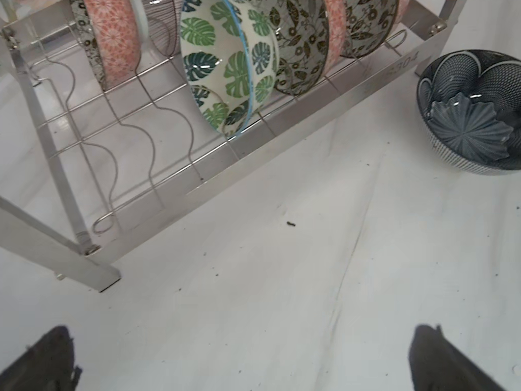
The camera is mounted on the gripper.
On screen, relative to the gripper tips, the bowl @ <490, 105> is higher.
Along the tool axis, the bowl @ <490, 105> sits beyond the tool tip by 24.5 centimetres.
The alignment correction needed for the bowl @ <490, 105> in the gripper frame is 23.9 centimetres to the right and 2.2 centimetres down.
